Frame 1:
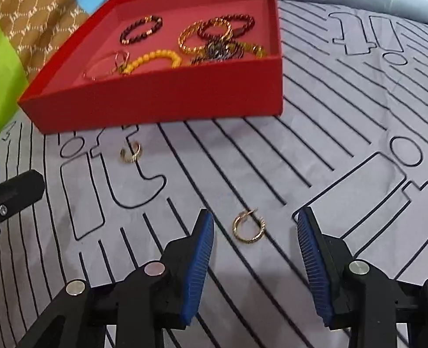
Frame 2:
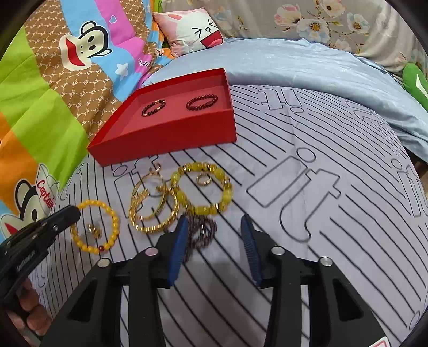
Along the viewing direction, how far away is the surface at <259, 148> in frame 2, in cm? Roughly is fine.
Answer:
20
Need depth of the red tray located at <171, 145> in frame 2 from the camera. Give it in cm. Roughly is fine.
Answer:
22
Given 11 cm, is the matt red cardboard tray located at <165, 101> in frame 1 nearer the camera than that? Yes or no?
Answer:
No.
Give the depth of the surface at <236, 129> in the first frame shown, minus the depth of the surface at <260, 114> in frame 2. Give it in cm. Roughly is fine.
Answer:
-6
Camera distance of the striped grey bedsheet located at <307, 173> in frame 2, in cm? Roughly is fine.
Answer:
16
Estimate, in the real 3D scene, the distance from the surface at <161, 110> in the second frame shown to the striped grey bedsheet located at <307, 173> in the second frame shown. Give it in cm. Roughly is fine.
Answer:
32
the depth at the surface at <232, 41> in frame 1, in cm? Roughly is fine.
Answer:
23
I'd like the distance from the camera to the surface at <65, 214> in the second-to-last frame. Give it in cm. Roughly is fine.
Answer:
18
